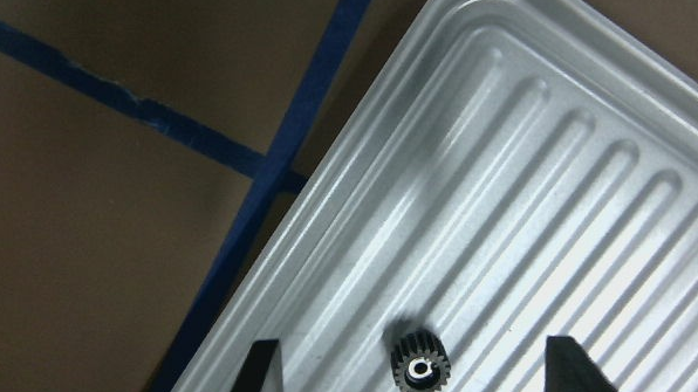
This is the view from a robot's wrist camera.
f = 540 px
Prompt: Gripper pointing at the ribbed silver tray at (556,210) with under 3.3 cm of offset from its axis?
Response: no

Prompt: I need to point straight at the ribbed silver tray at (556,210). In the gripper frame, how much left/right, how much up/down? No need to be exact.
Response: The gripper should go 6 cm to the right and 4 cm up.

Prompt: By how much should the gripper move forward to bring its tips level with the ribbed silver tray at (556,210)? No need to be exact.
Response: Close to 4 cm.

